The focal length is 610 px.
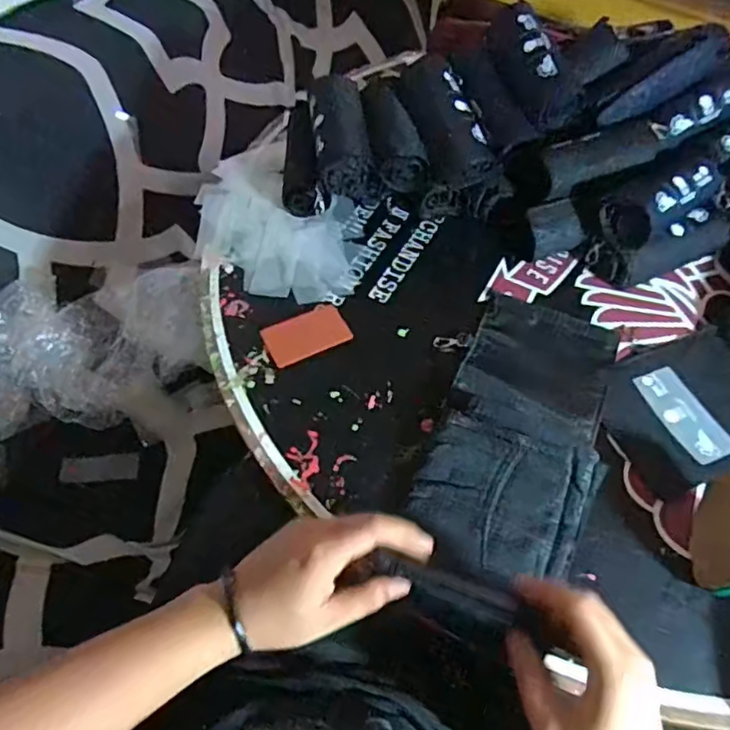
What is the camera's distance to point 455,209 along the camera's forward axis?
2.346ft

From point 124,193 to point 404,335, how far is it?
624 millimetres

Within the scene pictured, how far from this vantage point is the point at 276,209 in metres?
0.745

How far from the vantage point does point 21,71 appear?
3.129ft

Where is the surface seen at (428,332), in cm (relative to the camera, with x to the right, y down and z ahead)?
(6.7, -3.4, 64.1)

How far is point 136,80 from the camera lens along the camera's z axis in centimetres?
105.3

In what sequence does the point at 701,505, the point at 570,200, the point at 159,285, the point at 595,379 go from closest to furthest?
the point at 701,505 → the point at 595,379 → the point at 570,200 → the point at 159,285

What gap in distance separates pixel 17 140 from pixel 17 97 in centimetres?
6.8

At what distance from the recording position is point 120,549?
80.6 cm

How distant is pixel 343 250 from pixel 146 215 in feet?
1.563

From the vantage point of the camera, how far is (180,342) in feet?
2.900

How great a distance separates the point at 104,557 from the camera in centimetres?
79.6

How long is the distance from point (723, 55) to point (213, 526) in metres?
0.856

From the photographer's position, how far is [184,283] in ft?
2.885

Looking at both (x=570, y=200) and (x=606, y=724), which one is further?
(x=570, y=200)

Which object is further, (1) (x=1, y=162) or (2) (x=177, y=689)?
(1) (x=1, y=162)

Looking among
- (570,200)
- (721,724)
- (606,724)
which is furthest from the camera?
(570,200)

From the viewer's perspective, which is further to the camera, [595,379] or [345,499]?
[595,379]

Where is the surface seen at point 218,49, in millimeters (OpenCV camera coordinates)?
(-277, -596, 1145)

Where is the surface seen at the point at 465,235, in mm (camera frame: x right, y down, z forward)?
(120, -155, 727)

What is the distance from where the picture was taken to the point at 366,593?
0.426 meters

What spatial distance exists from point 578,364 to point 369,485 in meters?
0.253

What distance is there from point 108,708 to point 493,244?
582mm
